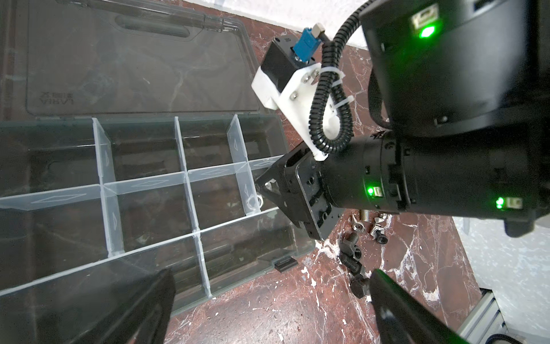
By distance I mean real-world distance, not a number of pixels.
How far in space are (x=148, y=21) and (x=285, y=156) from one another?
31.3 centimetres

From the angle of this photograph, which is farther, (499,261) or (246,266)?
(499,261)

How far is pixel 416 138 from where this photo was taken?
11.4 centimetres

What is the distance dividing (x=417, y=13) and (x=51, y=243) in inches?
12.78

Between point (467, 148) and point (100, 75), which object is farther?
point (100, 75)

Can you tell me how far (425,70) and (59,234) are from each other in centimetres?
32.1

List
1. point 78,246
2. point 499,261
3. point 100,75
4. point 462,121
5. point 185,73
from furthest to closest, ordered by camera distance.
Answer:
point 499,261
point 185,73
point 100,75
point 78,246
point 462,121

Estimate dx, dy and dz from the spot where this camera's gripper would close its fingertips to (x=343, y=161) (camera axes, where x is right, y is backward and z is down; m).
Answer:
(0.053, -0.051, -0.058)

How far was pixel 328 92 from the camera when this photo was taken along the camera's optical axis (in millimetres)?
136

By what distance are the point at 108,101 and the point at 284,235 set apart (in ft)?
0.971

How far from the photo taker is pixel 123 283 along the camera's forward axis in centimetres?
20.9

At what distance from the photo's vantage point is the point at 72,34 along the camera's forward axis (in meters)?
0.248

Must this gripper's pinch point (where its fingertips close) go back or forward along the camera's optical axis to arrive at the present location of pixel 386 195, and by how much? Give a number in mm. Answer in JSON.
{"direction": "forward", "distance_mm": 34}

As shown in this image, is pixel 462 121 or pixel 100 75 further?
pixel 100 75

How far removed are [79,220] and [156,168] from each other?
0.088 meters

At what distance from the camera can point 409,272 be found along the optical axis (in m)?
0.415

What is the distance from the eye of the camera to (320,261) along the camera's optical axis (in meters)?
0.326

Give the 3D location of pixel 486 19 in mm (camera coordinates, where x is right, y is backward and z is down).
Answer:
(71, -64, -47)

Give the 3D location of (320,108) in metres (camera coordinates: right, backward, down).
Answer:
(0.033, -0.136, -0.041)

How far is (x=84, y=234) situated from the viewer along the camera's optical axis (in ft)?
0.673

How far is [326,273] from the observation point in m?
0.324

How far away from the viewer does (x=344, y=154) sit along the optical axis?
0.146m

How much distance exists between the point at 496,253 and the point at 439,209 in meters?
0.682

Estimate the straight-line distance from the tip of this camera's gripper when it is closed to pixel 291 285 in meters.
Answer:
0.228

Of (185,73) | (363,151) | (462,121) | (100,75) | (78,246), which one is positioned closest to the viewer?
(462,121)

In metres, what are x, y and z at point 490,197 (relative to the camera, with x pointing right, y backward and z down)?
(0.106, -0.094, 0.012)

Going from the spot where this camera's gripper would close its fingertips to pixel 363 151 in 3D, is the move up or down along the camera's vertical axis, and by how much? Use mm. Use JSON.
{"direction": "up", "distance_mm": 64}
